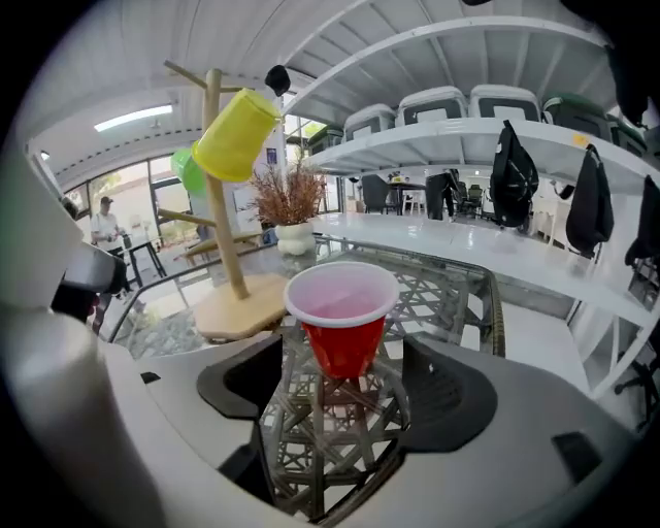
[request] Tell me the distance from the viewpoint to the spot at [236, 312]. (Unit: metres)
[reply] 0.17
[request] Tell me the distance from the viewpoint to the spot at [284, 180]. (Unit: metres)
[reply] 0.33
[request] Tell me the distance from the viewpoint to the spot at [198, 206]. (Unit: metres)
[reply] 2.64
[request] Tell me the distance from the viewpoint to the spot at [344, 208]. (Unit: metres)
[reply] 1.45
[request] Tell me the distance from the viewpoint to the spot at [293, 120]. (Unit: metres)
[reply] 3.70
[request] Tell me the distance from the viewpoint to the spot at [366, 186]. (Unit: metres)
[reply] 1.95
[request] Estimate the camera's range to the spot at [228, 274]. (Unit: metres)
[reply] 0.19
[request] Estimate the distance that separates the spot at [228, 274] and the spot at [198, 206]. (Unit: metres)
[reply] 3.99
